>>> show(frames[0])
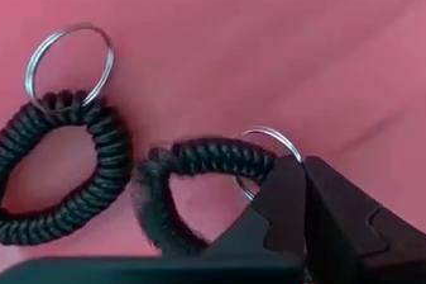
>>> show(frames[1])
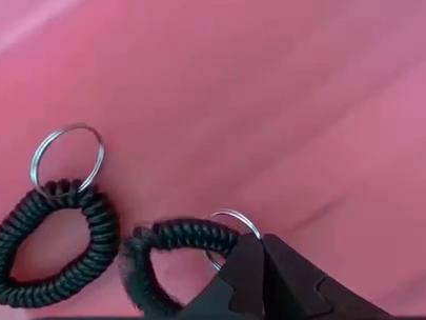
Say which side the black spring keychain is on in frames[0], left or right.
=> left
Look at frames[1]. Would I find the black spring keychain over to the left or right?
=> left
